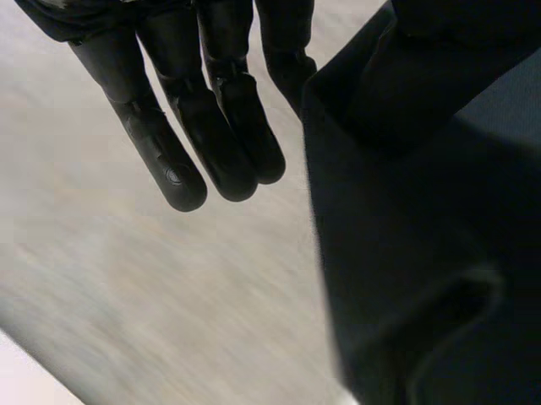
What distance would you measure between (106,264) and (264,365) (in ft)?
1.00

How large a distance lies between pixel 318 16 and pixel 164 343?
0.61 m

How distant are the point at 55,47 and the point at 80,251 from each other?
344mm

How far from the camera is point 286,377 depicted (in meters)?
0.53

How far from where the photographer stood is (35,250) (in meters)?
0.54

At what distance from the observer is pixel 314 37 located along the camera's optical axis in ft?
1.86

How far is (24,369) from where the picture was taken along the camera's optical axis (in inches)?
20.74

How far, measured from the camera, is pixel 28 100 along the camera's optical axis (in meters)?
0.54

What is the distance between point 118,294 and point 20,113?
1.113ft

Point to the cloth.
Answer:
(423,254)

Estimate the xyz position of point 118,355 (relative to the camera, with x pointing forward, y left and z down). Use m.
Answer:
(0.529, 0.245, 0.243)

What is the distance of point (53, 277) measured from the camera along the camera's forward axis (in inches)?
21.02

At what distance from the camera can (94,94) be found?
1.798 ft

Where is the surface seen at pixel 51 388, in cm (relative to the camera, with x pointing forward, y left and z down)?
(52.7, 35.1, 29.4)

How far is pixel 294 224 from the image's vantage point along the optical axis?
0.55 m
